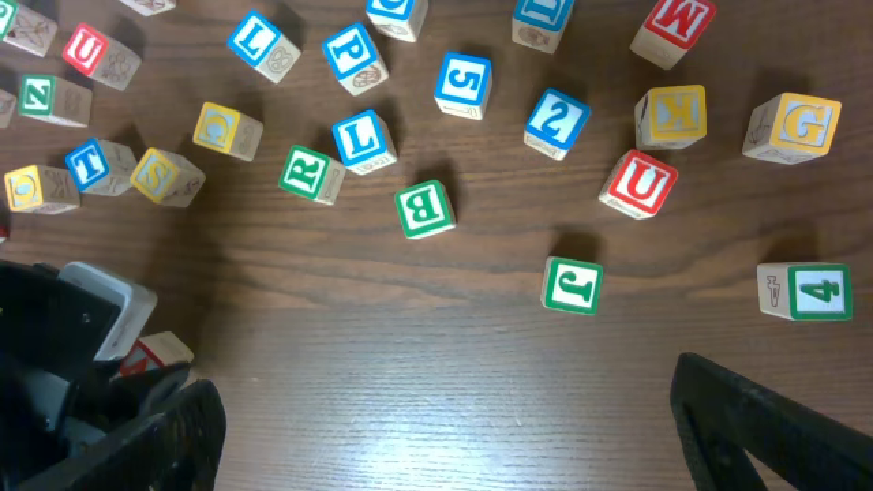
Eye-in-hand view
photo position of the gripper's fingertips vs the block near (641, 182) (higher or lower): lower
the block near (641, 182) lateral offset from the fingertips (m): right: 0.120
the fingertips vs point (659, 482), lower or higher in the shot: higher
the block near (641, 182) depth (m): 0.255
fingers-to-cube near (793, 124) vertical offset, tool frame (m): up: 0.030
